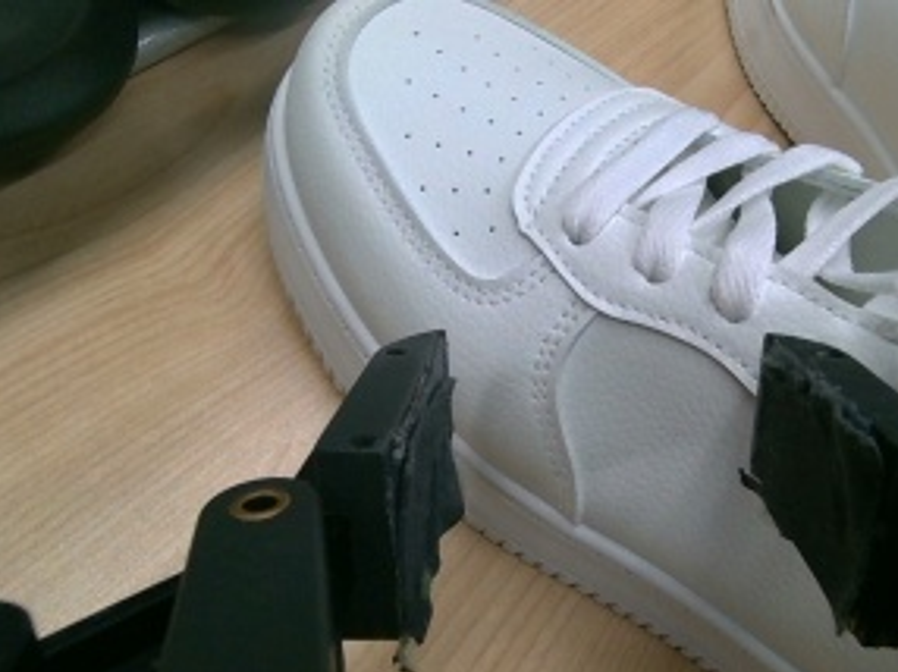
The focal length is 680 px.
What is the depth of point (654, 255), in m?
0.125
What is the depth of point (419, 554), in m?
0.085
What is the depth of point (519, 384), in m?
0.137
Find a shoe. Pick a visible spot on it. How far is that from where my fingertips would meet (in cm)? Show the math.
Where the fingertips would meet: at (597, 388), depth ≈ 11.2 cm
Shoe: at (488, 180), depth ≈ 14.1 cm
Ahead = object depth - fingertip depth = 14.1 - 11.2 = 2.9 cm
Right of the fingertips ≈ -2.0 cm
Down from the fingertips ≈ -4.2 cm
Total distance = sqrt(ahead^2 + right^2 + down^2) = sqrt(2.9^2 + (-2.0)^2 + (-4.2)^2) = 5.5 cm
